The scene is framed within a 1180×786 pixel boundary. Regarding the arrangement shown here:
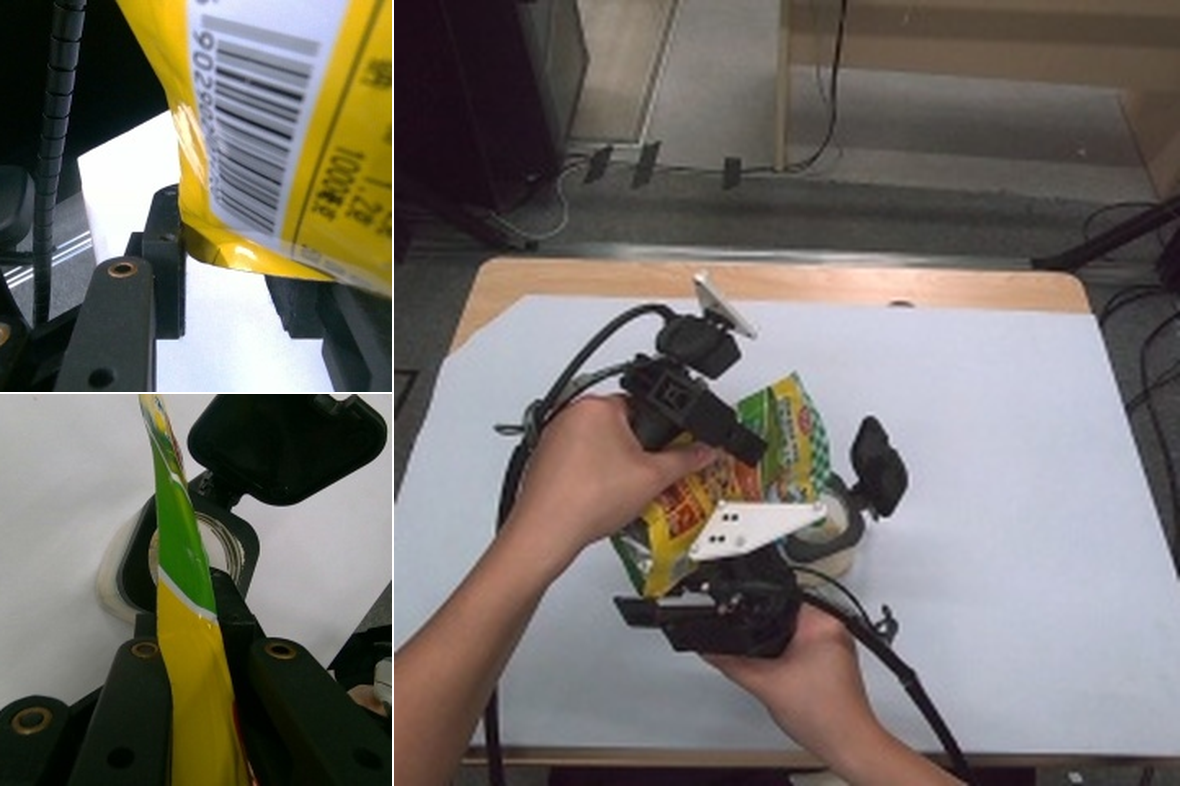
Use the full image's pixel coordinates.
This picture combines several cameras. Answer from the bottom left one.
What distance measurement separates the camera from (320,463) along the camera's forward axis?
17.6cm

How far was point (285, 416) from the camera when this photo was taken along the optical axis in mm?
158

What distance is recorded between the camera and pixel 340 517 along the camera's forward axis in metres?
0.364

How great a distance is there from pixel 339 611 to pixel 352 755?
32.5 cm

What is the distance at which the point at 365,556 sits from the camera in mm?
376

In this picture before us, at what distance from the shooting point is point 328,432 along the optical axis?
16.0 centimetres

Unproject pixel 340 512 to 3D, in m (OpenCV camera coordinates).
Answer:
(0.140, -0.076, 0.364)

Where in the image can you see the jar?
(114,579)

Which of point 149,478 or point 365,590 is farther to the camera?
point 365,590

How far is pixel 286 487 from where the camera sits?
7.76 inches

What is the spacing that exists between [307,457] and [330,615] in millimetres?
211

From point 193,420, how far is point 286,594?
17.1 cm

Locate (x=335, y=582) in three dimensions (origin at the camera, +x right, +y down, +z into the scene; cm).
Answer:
(13.2, -0.7, 35.7)

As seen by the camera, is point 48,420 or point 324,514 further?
point 324,514

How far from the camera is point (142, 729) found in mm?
56

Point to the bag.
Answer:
(188, 639)

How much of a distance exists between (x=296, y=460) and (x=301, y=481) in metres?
0.015

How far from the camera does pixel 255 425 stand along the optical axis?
16.7cm

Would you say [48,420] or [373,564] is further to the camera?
[373,564]
